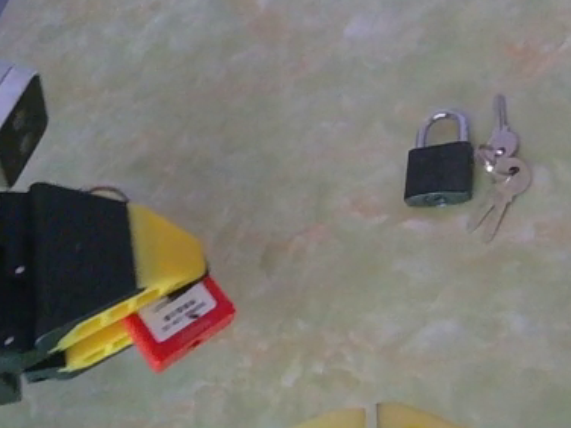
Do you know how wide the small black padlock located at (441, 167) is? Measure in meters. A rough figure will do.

0.03

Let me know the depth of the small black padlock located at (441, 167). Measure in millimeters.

280

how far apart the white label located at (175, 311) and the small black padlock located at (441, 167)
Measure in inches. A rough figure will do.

5

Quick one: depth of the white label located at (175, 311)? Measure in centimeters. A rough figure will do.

24

